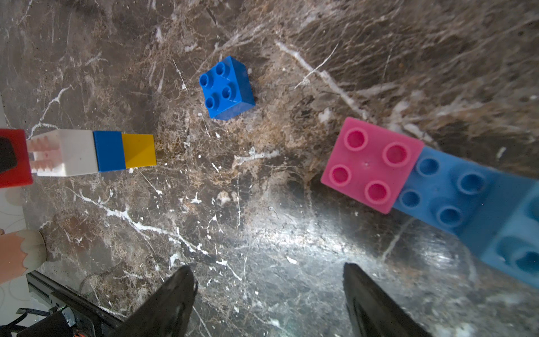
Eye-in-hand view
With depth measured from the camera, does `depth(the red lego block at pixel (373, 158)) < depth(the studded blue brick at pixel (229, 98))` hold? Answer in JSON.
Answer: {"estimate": "yes"}
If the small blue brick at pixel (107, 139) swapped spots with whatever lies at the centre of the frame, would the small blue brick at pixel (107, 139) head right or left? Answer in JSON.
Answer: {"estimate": "right"}
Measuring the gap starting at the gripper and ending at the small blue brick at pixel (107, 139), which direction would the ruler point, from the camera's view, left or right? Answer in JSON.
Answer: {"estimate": "left"}
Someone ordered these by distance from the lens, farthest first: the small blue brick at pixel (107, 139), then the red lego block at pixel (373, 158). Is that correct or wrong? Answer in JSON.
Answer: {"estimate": "correct"}
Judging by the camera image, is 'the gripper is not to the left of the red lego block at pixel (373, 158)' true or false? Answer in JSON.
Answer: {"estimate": "false"}
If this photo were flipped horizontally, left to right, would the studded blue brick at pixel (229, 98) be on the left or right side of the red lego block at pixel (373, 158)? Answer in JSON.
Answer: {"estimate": "right"}
